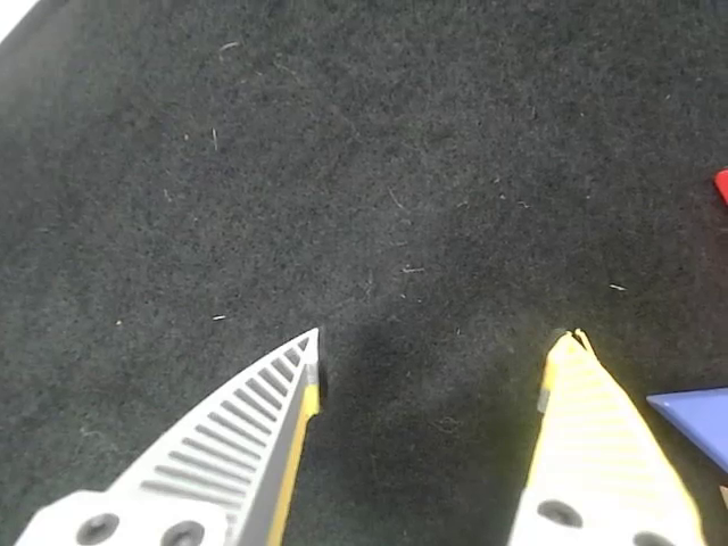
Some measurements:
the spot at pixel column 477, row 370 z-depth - 14.7 centimeters
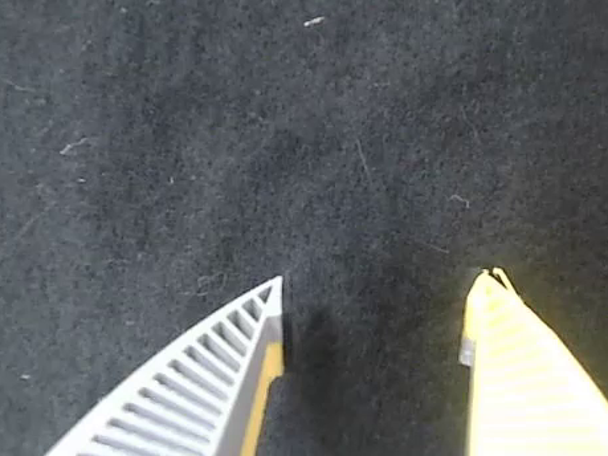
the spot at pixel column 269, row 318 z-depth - 11.2 centimeters
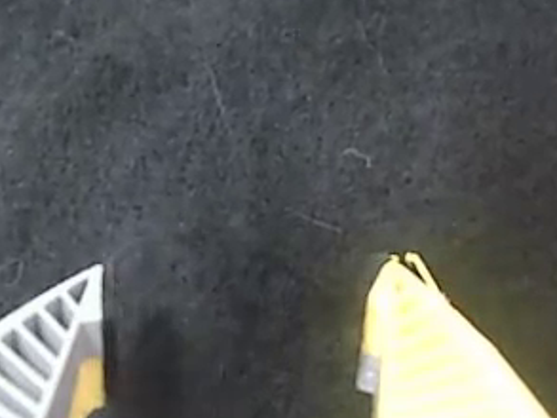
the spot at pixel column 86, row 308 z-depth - 11.2 centimeters
